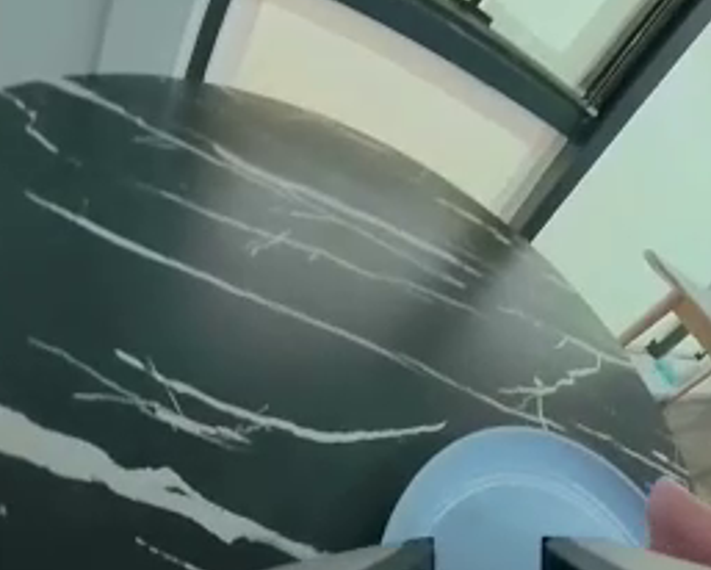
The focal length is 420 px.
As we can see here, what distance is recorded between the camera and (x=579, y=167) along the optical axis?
1016 mm

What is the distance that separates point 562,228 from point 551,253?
111 millimetres

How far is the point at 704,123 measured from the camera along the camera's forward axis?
103.2cm

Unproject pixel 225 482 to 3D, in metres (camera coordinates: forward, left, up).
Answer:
(0.192, 0.066, -0.092)

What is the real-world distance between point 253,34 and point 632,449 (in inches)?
36.76

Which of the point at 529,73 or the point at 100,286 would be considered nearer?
the point at 100,286

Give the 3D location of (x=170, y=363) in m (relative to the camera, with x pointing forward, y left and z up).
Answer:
(0.231, 0.103, -0.041)

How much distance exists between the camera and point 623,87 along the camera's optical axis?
87.9 cm

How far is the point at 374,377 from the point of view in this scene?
28.0cm

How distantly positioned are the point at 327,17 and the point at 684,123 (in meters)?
1.10

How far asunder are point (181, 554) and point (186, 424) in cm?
6.4

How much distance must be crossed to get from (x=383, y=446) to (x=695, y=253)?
201.7 cm

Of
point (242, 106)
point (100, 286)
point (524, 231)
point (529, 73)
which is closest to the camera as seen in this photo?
point (100, 286)

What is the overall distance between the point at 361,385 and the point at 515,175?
1034 mm

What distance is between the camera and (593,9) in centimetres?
83.1

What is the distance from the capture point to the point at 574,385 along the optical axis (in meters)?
0.36

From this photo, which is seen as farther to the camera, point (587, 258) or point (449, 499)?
point (587, 258)

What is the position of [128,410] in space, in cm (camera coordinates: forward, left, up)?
(20.2, 11.4, -5.8)

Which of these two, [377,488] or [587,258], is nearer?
[377,488]

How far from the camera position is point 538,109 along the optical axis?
939mm

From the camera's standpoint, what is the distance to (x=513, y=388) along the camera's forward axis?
1.070ft

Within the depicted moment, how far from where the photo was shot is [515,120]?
100.0 centimetres

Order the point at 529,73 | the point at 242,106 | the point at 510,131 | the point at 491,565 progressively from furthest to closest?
the point at 510,131, the point at 529,73, the point at 242,106, the point at 491,565
